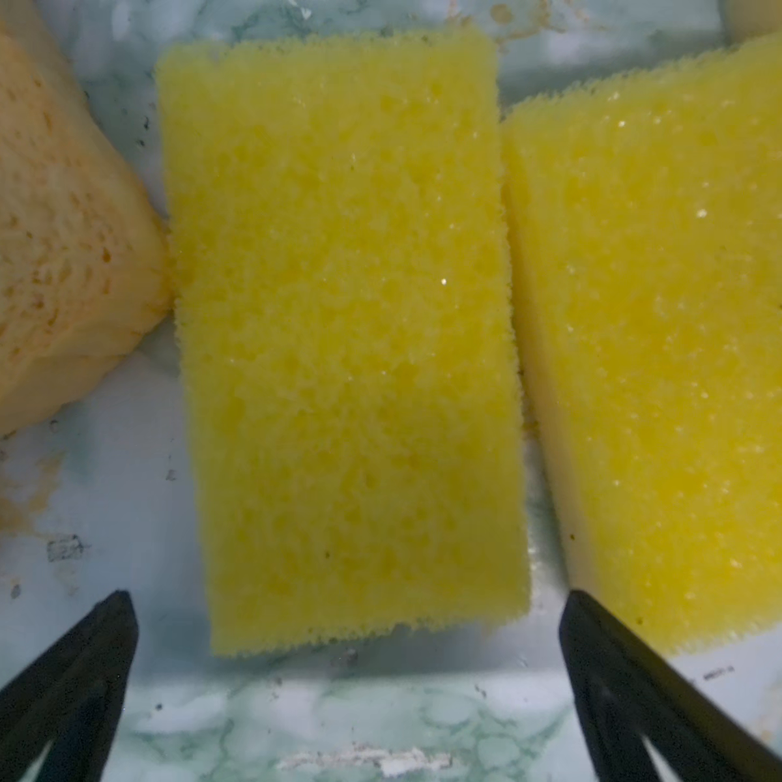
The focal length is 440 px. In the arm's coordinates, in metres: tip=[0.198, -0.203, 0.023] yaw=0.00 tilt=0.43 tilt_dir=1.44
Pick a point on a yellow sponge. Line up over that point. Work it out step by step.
Yellow sponge: pixel (343, 339)
Spot straight below the gripper: (343, 617)
Error right in the picture ≈ 0.000 m
Error up in the picture ≈ 0.055 m
Picture right, in the arm's axes = (cos(yaw), sin(yaw)) = (cos(0.00), sin(0.00)) = (1.000, 0.000)
Picture up, in the arm's axes = (-sin(yaw), cos(yaw)) = (0.000, 1.000)
Move = error right × picture right + error up × picture up = 0.000 × (1.000, 0.000) + 0.055 × (0.000, 1.000) = (0.000, 0.055) m
New position = tip + move = (0.198, -0.203) + (0.000, 0.055) = (0.198, -0.148) m
Length of the move = √(0.000² + 0.055²) = 0.055 m
Lined up already (within 0.02 m)? 0.055 ≥ 0.02, so no
